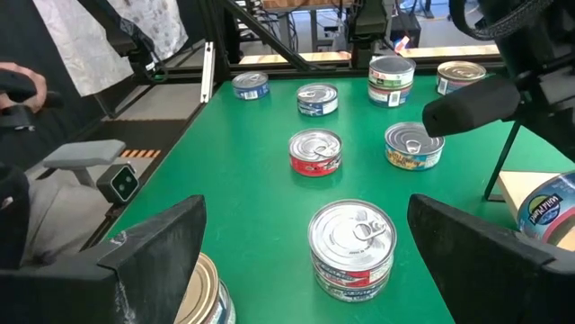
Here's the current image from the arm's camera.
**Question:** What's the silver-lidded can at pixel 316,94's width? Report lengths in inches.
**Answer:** 3.2 in

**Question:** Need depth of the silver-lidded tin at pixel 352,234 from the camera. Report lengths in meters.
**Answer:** 0.297 m

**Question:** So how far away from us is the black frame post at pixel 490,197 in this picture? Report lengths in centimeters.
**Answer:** 37.6 cm

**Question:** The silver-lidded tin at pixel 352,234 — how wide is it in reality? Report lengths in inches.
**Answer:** 3.3 in

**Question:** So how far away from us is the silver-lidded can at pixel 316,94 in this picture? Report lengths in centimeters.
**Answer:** 60.6 cm

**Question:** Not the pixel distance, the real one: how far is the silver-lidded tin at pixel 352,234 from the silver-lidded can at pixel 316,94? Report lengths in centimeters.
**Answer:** 37.5 cm

